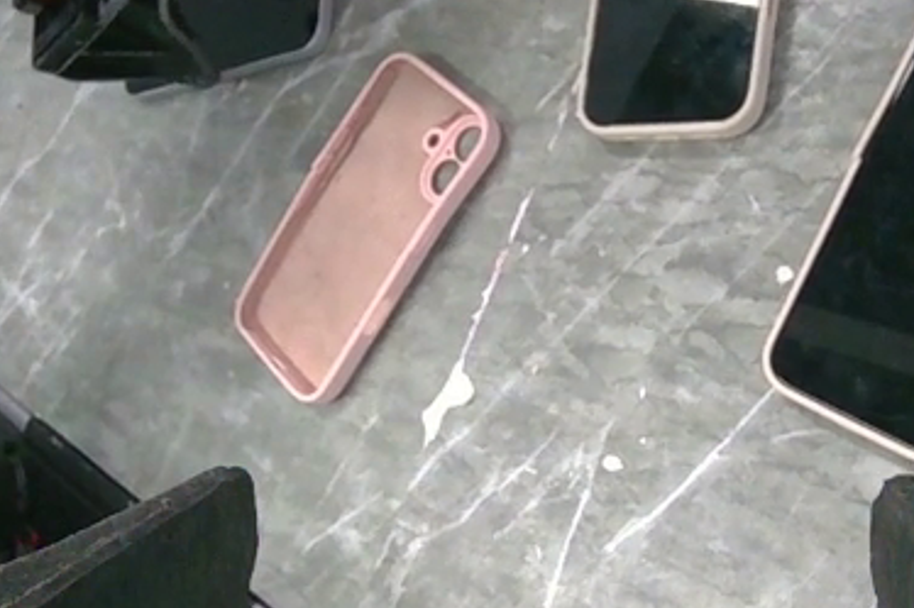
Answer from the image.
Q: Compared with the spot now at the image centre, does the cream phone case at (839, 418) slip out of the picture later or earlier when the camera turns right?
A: later
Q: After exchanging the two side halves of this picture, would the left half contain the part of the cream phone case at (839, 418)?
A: yes
